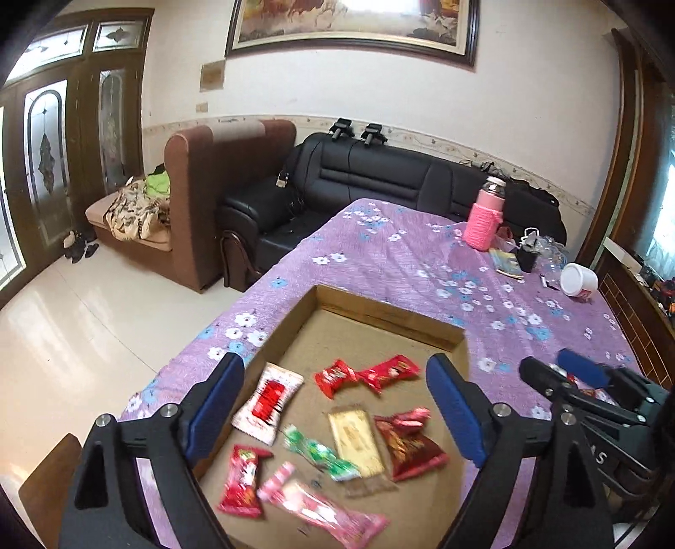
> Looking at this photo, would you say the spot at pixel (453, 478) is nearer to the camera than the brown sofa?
Yes.
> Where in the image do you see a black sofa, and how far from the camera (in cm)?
(380, 178), 143 centimeters
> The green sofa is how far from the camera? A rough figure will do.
I can't find the green sofa in this picture.
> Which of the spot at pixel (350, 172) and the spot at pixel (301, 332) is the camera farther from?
The spot at pixel (350, 172).
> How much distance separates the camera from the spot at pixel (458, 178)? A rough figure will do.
132 centimeters.
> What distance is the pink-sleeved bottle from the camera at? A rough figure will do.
54 centimeters.
